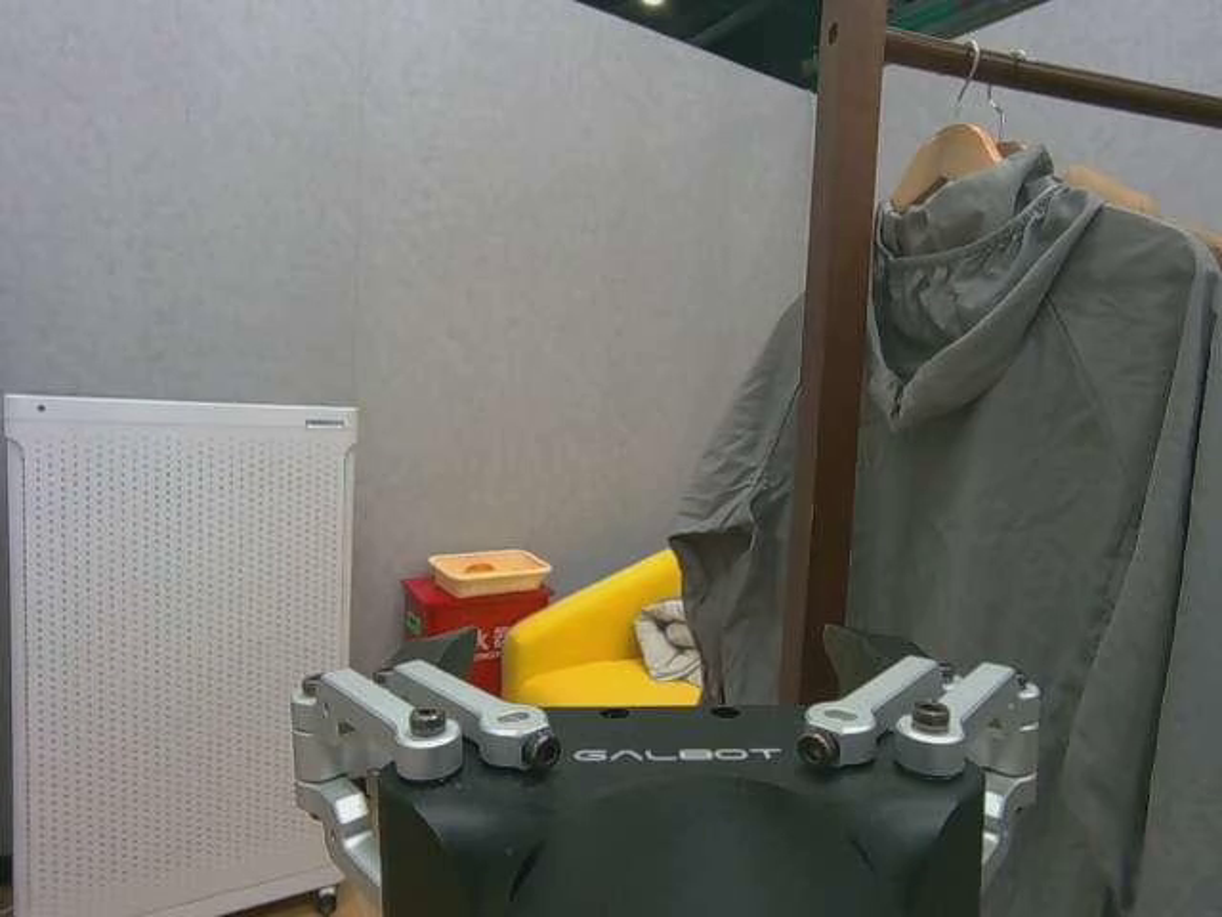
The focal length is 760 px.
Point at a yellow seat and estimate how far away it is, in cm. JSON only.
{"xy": [575, 654], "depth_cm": 193.4}
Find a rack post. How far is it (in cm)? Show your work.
Pixel: (837, 119)
Edges: (803, 349), (862, 353)
Span in the image = √((862 − 803)² + (353 − 349)²) = 59 px
Physical span ≈ 4.5 cm
Distance = focal length × physical span / span in the image = 760 × 4.5 / 59 = 58.0 cm
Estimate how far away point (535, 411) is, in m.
2.142
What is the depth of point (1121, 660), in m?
0.466
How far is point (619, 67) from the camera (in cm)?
214.8
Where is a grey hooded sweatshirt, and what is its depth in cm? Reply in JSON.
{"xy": [1037, 533], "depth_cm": 52.3}
